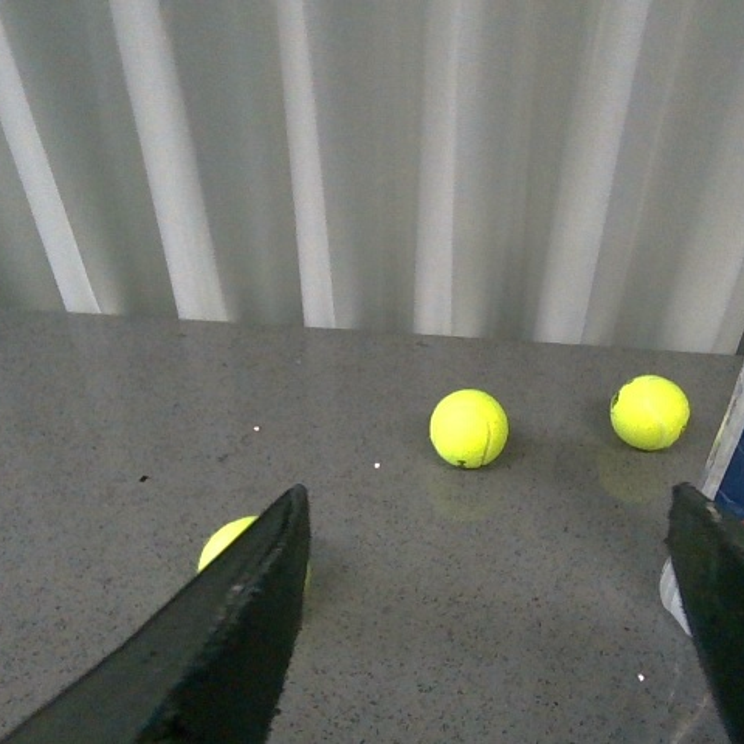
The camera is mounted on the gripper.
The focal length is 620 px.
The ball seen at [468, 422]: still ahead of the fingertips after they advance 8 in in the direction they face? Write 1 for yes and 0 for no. 1
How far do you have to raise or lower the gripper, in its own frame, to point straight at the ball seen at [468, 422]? down 8.4 in
